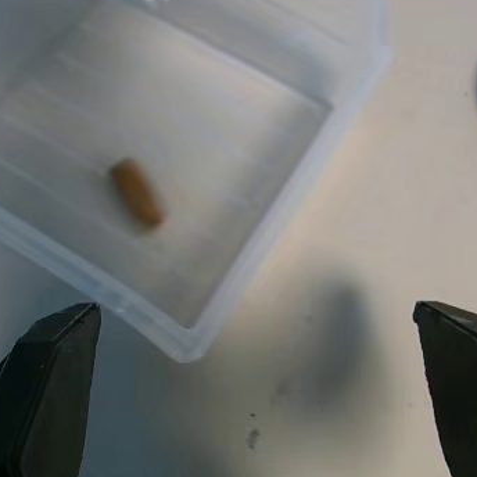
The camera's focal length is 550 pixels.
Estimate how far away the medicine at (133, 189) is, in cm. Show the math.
True size ~ 2.3 cm
Opposite edges: (120, 162), (153, 228)
Size in the image = sqrt((153 - 120)**2 + (228 - 162)**2) = 74 px
Depth = focal length * true size / size in the image = 550 * 2.3 / 74 = 17.1 cm
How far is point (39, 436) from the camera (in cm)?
8.9
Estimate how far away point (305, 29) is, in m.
0.177
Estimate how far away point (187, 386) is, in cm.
15.4
